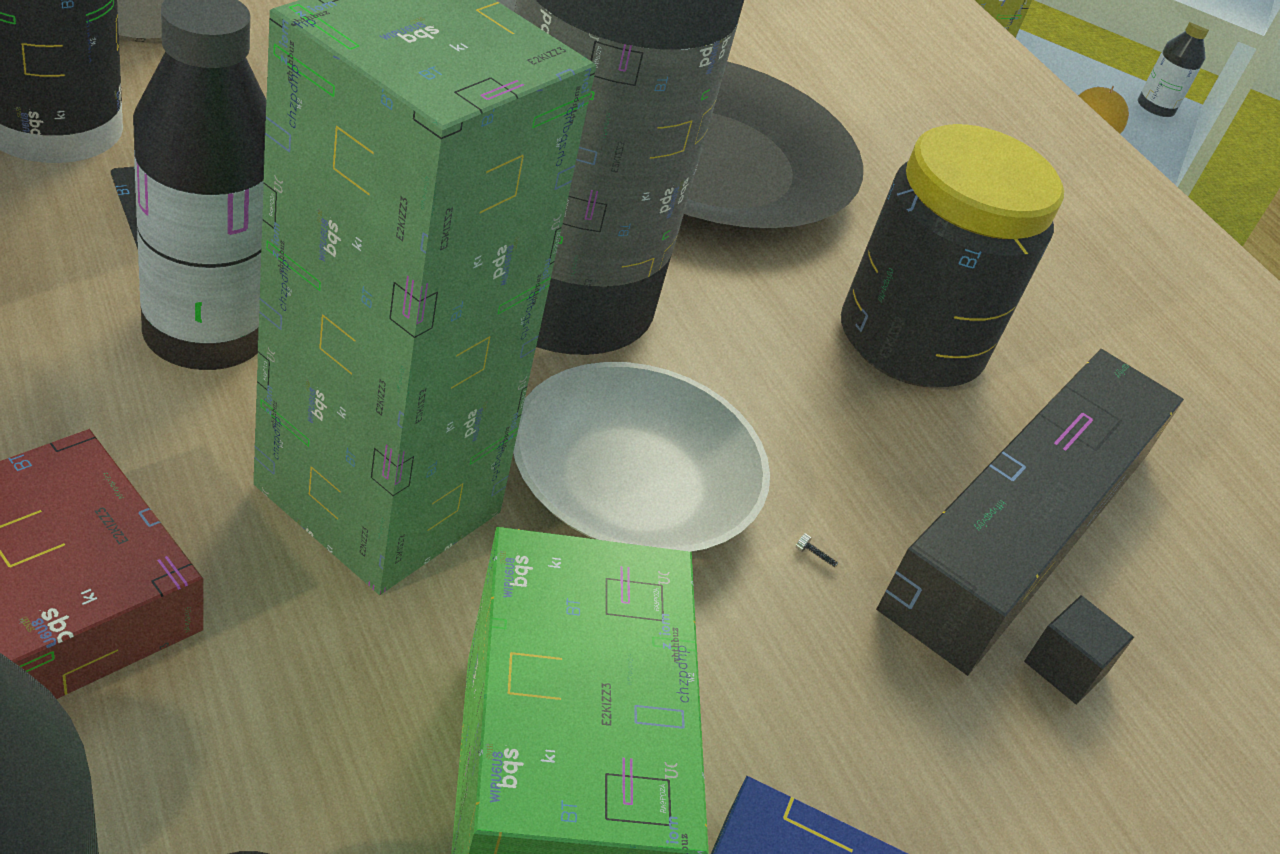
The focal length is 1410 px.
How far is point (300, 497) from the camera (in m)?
0.519
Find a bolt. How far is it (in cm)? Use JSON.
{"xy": [816, 551], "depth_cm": 57.1}
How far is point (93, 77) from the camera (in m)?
0.633
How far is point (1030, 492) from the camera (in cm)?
57.2
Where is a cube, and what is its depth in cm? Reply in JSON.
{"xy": [1078, 649], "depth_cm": 53.6}
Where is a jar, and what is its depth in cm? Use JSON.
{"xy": [951, 255], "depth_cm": 61.1}
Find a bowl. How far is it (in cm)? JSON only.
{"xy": [641, 457], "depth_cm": 58.9}
